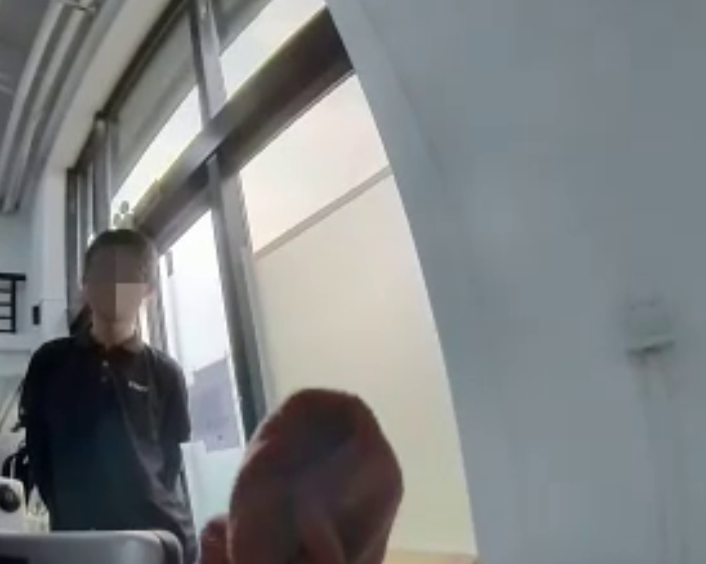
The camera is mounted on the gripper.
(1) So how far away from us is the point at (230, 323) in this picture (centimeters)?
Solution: roughly 157.6 cm
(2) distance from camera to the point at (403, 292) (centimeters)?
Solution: roughly 123.3 cm
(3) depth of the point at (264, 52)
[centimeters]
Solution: roughly 197.3 cm
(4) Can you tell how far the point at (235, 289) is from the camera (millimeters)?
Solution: roughly 1626 mm
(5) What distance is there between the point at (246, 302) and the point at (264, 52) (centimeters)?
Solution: roughly 134.4 cm
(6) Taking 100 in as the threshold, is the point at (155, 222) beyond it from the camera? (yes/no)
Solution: no
